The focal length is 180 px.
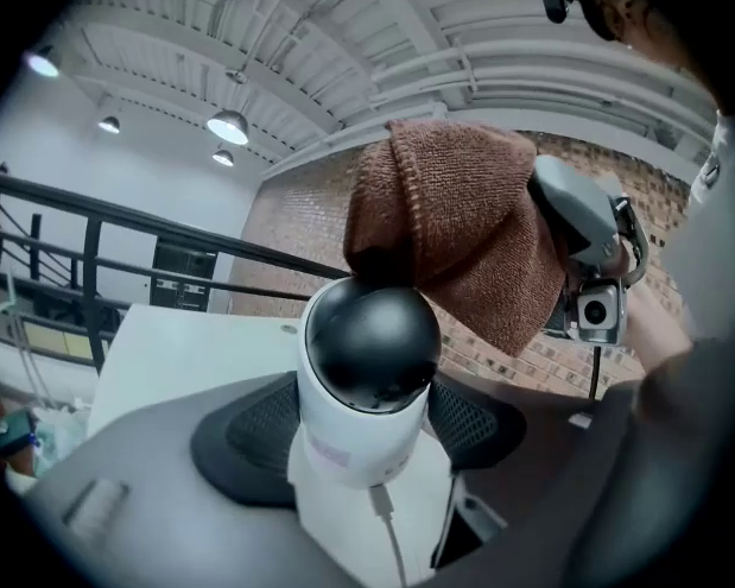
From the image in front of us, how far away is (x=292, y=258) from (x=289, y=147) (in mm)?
4059

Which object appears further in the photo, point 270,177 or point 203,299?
point 203,299

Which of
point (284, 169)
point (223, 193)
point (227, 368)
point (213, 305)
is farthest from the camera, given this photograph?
point (213, 305)

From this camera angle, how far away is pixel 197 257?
397.4cm

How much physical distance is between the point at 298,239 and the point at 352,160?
3.809ft

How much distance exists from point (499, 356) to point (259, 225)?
179.23 inches

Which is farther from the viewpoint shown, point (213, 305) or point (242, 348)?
point (213, 305)

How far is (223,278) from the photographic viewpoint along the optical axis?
4.668 meters

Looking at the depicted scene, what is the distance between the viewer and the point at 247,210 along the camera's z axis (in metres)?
4.497

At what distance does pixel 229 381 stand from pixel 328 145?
2887 mm

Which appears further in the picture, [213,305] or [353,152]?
[213,305]

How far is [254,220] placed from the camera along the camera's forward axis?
153.95 inches

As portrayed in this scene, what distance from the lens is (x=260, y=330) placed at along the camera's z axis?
53.0 centimetres

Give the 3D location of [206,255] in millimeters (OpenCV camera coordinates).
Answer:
(-4759, -1072, 4145)

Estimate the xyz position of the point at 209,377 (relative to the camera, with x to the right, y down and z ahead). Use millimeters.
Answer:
(-323, 176, 281)

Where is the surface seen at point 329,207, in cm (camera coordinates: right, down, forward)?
(-42.2, -96.4, 184.3)

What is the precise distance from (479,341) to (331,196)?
195.7cm

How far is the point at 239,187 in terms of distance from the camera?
13.153 feet

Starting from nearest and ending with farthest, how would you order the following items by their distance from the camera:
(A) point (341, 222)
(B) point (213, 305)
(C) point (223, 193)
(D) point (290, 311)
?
(A) point (341, 222) → (D) point (290, 311) → (C) point (223, 193) → (B) point (213, 305)

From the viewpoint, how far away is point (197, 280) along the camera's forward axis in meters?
0.640

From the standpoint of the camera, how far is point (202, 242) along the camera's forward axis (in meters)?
0.583

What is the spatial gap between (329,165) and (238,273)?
3.742m

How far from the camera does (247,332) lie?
0.493 m
